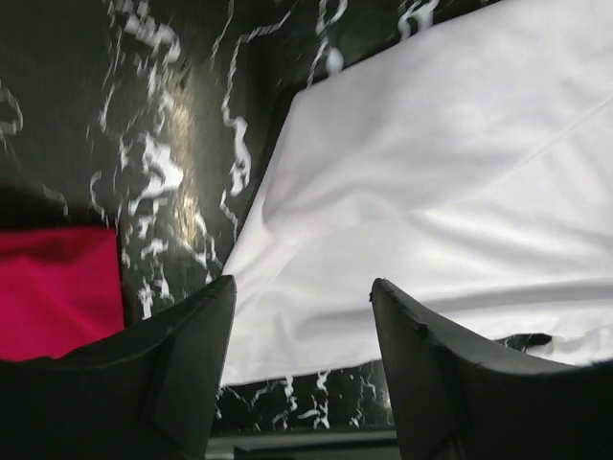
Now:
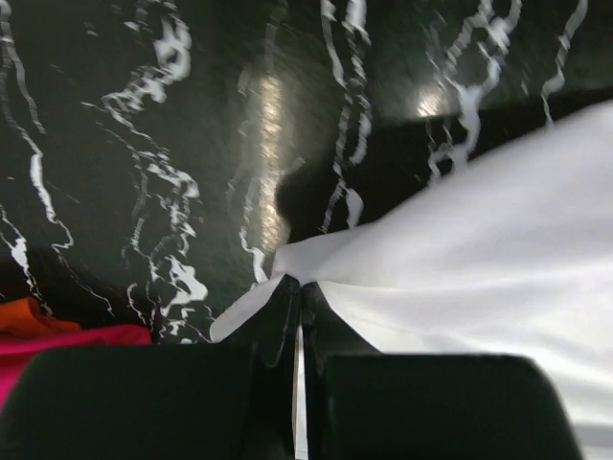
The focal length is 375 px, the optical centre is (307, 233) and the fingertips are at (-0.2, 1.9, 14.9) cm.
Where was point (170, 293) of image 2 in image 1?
[140, 183]
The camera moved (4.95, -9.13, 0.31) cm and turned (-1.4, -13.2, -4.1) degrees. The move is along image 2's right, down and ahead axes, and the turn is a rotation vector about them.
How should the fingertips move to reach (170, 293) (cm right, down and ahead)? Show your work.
Match in image 1: (140, 183)
Lens distortion: small
Without the rotation = (140, 183) rotated by (1.4, 13.2, 4.1) degrees = (239, 169)
Parallax in y = 169 − 293 = -124 px
Pixels from centre = 169 − 233 = -64 px
Depth = (focal length × move down − pixels from centre × move ahead) ÷ parallax = (375 × (-9.13) − (-64) × 0.31) ÷ (-124) = (-3423.75 − (-19.84)) ÷ (-124) = -3403.91 ÷ (-124) = 27.5 cm
Right of the camera = (x − centre x) × depth ÷ focal length = (170 − 307) × 27.5 ÷ 375 = -10.0 cm
Down from the camera = (y − centre y) × depth ÷ focal length = (293 − 233) × 27.5 ÷ 375 = 4.4 cm
Offset = (right, down, depth) − fingertips = (-10.0, 4.4, 27.5) − (-0.2, 1.9, 14.9) = (-9.8, 2.5, 12.6) cm
Between the fingers? no
